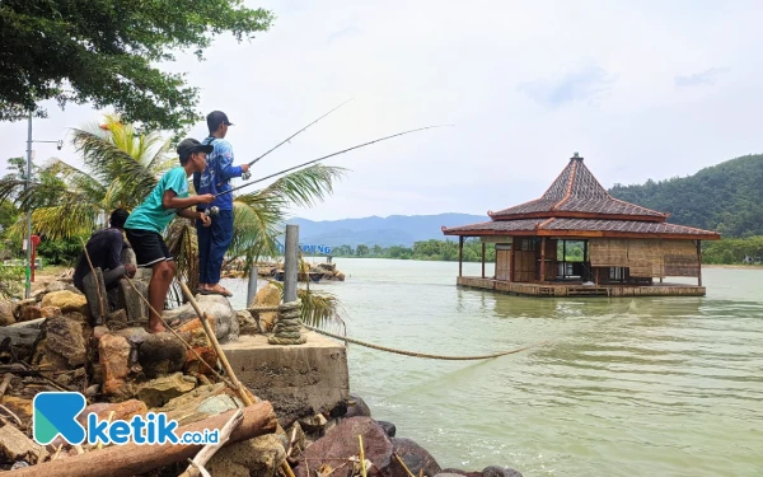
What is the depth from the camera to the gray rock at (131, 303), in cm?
435.2
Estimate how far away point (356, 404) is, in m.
5.404
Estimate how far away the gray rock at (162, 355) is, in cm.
376.4
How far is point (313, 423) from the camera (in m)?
4.570
